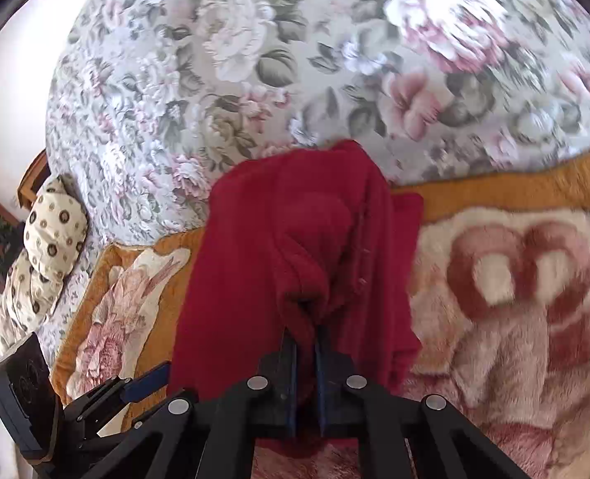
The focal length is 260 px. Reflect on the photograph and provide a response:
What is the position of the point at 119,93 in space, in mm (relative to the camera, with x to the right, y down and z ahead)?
(-311, -273, 321)

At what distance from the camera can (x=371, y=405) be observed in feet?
0.198

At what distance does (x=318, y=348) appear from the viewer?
0.096 metres

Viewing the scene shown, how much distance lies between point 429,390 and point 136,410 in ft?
1.133

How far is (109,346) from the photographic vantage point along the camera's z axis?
1.154ft

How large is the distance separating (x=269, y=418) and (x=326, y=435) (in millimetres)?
18

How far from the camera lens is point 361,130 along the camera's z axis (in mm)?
229

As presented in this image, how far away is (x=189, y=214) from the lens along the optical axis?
409 millimetres

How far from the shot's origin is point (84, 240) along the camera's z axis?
1.891 feet

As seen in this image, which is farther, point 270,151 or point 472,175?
point 270,151

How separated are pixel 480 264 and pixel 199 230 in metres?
0.393

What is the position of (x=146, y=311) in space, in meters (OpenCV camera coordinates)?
(-0.243, 0.111, 0.353)

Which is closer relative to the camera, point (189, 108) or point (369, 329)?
point (369, 329)

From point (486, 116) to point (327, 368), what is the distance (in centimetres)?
24.1

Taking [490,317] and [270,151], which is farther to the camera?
[270,151]

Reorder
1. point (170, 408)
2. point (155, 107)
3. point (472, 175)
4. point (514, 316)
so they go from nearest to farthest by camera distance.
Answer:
1. point (170, 408)
2. point (514, 316)
3. point (472, 175)
4. point (155, 107)

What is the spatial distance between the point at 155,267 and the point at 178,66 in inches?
13.68

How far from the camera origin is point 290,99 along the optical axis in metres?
0.238

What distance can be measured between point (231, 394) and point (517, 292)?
0.594ft

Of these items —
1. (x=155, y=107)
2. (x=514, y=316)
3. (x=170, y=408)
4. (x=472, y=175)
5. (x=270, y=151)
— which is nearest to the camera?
(x=170, y=408)

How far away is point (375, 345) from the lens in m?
0.128

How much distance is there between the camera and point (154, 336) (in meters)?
0.306

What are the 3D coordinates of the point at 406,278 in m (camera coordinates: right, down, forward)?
(0.082, 0.027, 0.174)
